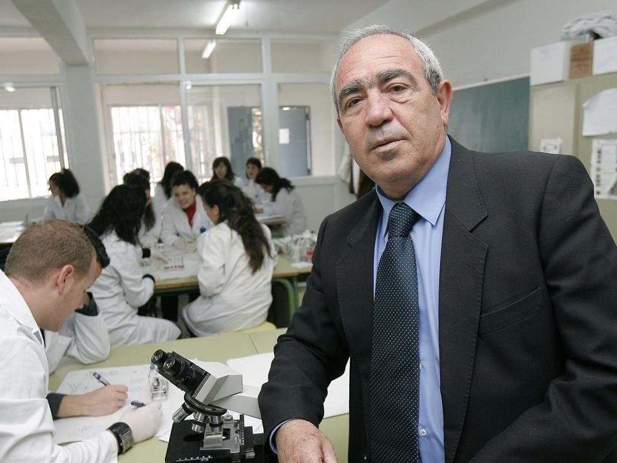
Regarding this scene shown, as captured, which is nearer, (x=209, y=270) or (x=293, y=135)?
(x=209, y=270)

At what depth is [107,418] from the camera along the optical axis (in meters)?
1.60

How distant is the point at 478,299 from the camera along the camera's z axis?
0.86 meters

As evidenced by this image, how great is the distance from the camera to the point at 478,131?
455cm

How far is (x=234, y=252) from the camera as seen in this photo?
3114 millimetres

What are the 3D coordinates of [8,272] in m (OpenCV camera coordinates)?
(-0.88, 0.12, 1.45)

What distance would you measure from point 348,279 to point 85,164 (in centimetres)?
688

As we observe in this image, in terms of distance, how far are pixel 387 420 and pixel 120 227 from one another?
241 cm

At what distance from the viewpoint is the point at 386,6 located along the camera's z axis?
20.7 feet

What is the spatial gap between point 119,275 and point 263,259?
2.85 feet

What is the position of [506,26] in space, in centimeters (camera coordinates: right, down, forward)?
(180, -186, 445)

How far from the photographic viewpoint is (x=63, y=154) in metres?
7.12

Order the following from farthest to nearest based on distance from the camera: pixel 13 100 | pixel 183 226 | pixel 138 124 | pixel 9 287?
pixel 138 124 → pixel 13 100 → pixel 183 226 → pixel 9 287

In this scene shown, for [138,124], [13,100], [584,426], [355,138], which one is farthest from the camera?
[138,124]

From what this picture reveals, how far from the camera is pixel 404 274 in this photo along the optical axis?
0.95 m

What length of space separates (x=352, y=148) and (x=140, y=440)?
109 centimetres

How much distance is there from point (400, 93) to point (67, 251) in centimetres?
110

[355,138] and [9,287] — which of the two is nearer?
[355,138]

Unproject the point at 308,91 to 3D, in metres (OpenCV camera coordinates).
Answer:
(0.00, -2.32, 8.15)

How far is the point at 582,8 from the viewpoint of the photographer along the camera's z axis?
12.1 ft

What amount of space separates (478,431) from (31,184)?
775 cm

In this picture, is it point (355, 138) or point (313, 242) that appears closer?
point (355, 138)

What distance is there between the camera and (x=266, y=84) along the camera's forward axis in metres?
7.71
